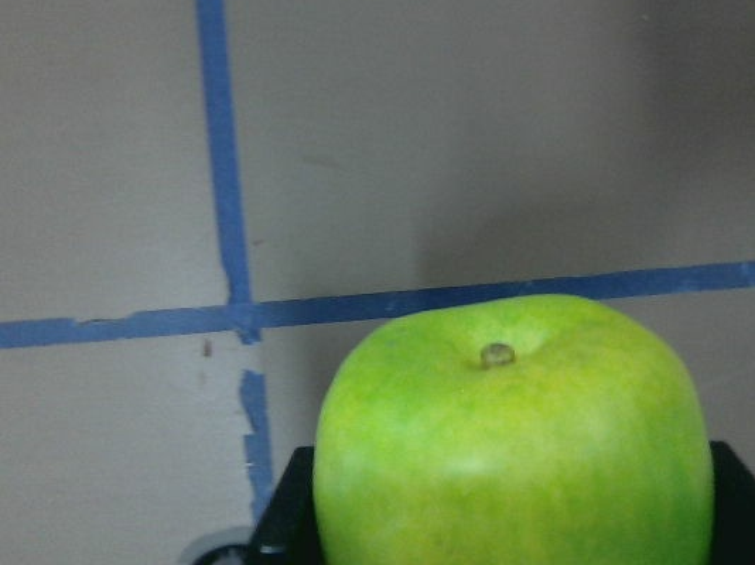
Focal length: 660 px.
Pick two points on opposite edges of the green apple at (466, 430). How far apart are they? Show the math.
Real size ≈ 7.8 cm
Edges: (318, 430), (704, 430)
Apparent size = 704 - 318 = 386 px
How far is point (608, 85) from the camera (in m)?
0.233
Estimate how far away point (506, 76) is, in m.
0.233
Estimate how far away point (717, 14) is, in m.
0.230
